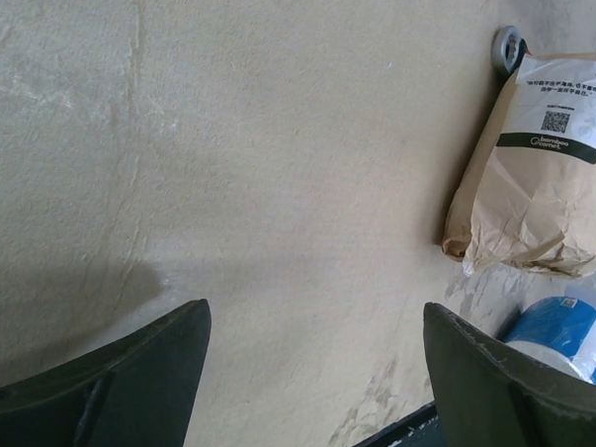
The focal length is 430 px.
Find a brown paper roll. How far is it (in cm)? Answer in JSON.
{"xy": [545, 176], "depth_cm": 26.2}
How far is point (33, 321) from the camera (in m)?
0.13
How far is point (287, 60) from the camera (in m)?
0.17
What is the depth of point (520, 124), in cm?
27.9
